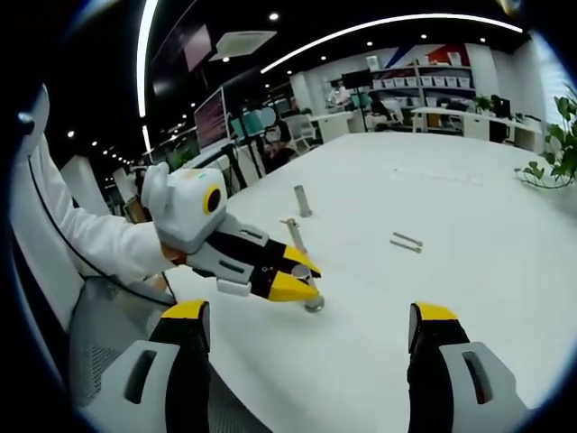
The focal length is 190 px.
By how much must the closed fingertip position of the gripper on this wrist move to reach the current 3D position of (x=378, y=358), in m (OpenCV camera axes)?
(0.072, 0.072, 0.015)

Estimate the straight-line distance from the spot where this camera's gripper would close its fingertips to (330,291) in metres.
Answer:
0.11

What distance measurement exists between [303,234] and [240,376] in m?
0.26

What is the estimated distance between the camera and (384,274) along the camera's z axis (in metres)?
0.23

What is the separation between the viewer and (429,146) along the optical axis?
1.951 feet

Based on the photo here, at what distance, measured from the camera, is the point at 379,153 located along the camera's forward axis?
2.081ft

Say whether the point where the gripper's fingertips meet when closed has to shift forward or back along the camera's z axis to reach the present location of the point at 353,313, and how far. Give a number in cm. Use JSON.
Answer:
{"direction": "forward", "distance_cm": 6.9}

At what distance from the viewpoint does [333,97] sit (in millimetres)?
4166

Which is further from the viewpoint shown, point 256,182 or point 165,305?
point 256,182

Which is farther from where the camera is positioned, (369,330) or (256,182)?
(256,182)

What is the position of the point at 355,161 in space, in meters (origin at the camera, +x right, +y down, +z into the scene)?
(0.187, -0.202, 0.611)

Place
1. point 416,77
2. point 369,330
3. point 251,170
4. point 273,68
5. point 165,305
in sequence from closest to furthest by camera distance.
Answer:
point 369,330, point 165,305, point 251,170, point 416,77, point 273,68

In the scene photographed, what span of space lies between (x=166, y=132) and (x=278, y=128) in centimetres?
395.0

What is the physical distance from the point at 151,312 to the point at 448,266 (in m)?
0.45

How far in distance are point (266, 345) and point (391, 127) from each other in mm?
4797

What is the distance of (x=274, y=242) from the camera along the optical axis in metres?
0.21

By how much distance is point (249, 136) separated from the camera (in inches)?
71.55

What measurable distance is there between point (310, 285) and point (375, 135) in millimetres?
985

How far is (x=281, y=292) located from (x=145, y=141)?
18.793 ft

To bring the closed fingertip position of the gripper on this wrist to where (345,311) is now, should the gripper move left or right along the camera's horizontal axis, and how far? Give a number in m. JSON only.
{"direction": "right", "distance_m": 0.048}

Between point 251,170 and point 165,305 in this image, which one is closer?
point 165,305

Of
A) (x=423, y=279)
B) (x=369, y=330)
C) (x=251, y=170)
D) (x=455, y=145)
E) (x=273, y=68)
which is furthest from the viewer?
(x=273, y=68)

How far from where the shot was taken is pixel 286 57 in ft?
12.79

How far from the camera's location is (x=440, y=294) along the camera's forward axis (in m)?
0.17

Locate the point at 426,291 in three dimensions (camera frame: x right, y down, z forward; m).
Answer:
(0.150, 0.083, 0.181)

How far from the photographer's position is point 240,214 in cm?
50.8

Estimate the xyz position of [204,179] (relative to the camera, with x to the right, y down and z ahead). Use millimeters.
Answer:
(-83, -37, 148)
